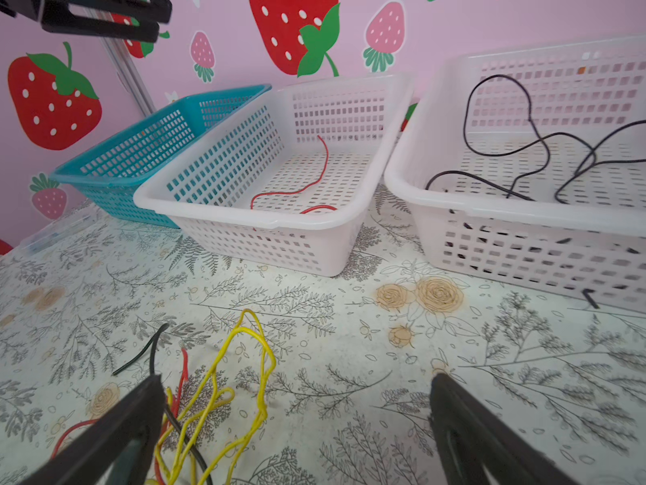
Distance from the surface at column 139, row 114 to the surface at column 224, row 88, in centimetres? 29.7 centimetres
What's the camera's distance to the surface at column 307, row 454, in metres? 0.189 metres
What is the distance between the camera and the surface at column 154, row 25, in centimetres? 21.6 centimetres
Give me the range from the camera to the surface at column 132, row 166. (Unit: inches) 20.0 inches
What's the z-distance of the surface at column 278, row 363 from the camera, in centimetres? 23.6 centimetres
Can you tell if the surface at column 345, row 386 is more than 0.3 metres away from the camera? no
